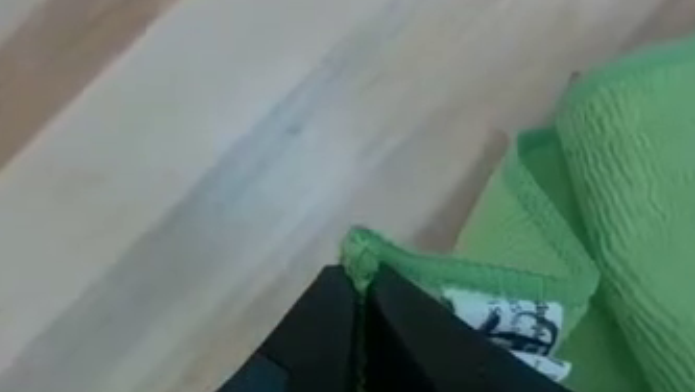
distance from camera to the point at column 545, row 142?
Answer: I'd estimate 17.1 centimetres.
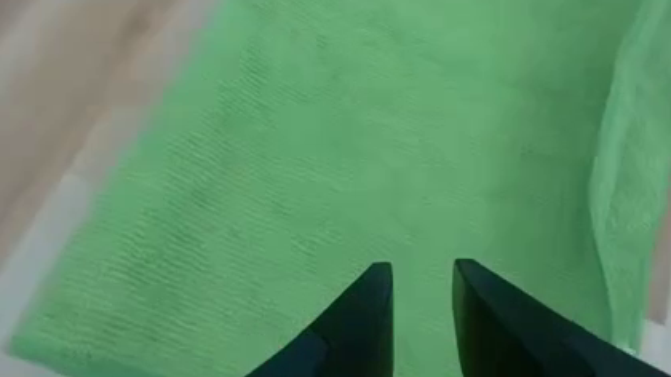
distance from camera to the point at column 326, row 79?
Answer: I'd estimate 20.7 centimetres.
